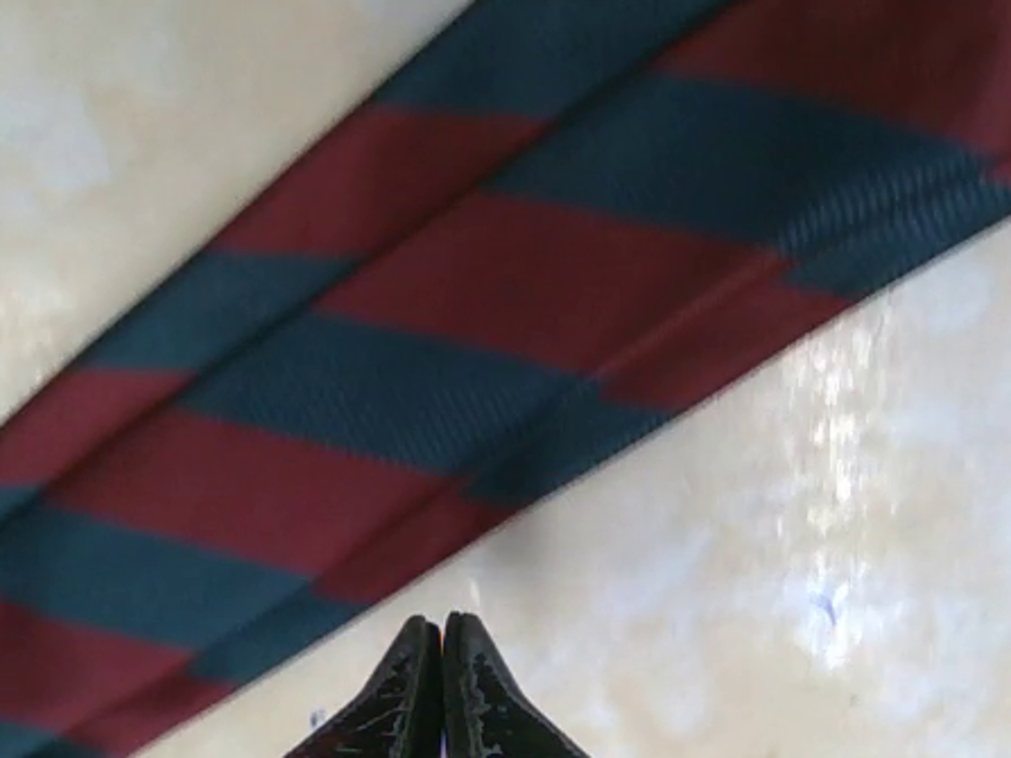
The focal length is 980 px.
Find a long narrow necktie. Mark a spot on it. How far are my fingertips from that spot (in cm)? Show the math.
Where the fingertips would meet: at (445, 637), depth ≈ 14.9 cm
Long narrow necktie: at (693, 134), depth ≈ 13.1 cm
Ahead = object depth - fingertip depth = 13.1 - 14.9 = -1.8 cm
Right of the fingertips ≈ 3.4 cm
Down from the fingertips ≈ -7.0 cm
Distance = sqrt(ahead^2 + right^2 + down^2) = sqrt((-1.8)^2 + 3.4^2 + (-7.0)^2) = 8.0 cm
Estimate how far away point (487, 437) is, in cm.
15.0
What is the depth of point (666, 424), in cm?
15.1
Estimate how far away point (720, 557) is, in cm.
16.0
